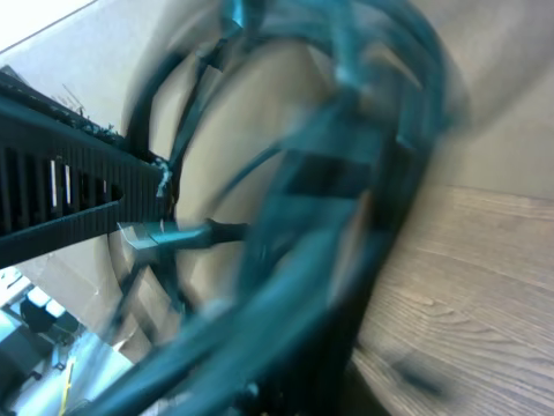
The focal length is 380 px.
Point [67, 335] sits 155.3in from the camera.
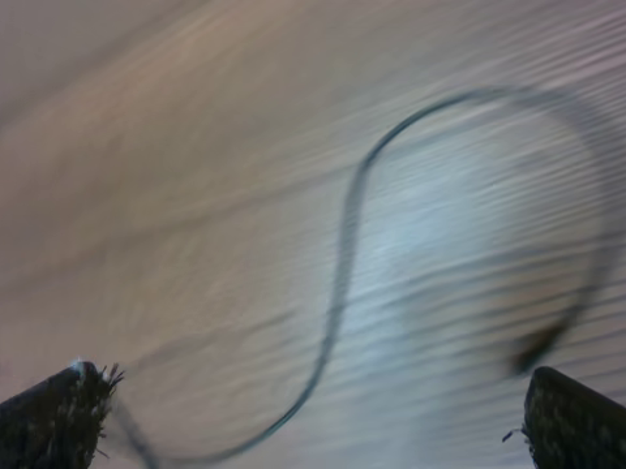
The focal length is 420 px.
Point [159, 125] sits 13.7in from the camera.
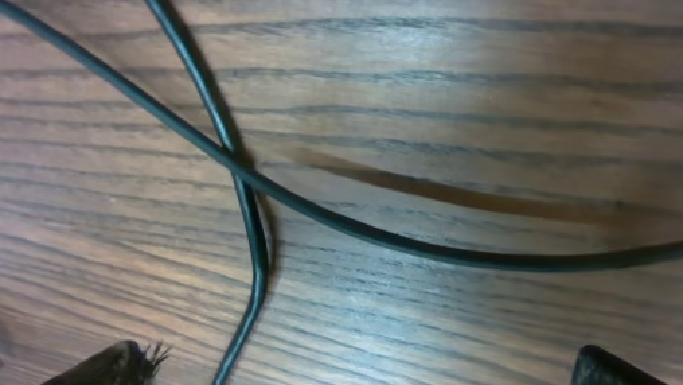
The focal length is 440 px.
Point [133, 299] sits 6.8in from the camera.
